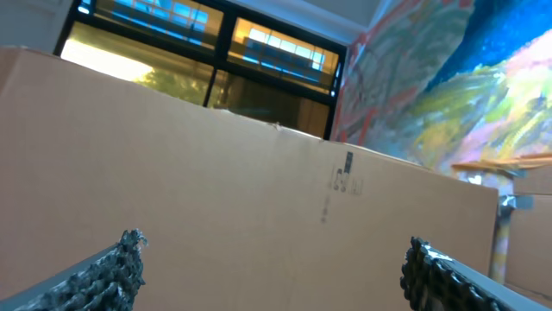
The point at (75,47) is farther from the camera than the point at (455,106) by 0.86 m.
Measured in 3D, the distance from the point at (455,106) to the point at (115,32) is 2.47 m.
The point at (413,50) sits 1.74 m from the camera.
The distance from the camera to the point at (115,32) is 2.25 m.
